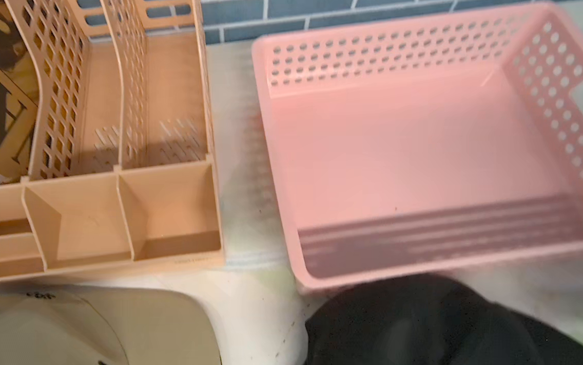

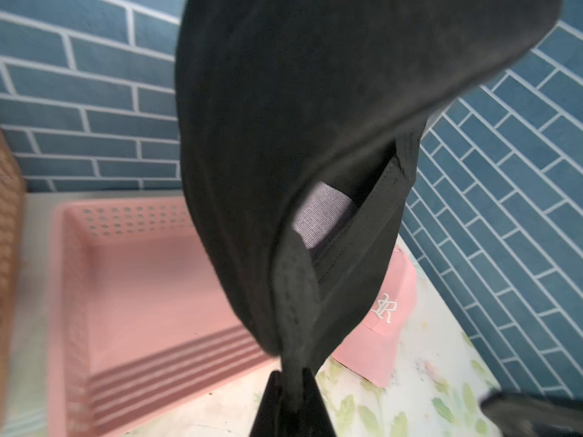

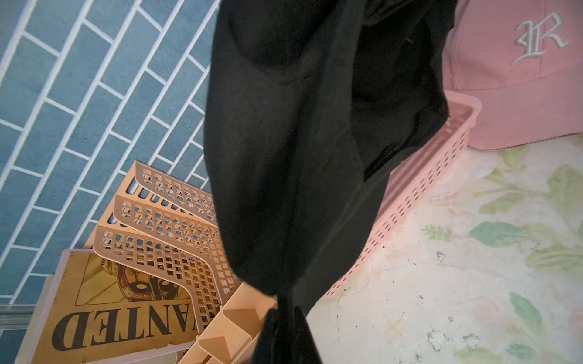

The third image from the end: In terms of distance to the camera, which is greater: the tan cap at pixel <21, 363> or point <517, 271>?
Point <517, 271>.

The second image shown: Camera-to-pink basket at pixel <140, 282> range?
0.353 m.

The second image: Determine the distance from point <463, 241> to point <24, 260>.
0.836 m.

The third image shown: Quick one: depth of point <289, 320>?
0.078 m.

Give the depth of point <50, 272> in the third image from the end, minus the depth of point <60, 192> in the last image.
-0.079 m.

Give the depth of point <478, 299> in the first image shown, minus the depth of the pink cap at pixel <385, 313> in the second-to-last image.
-0.118 m.

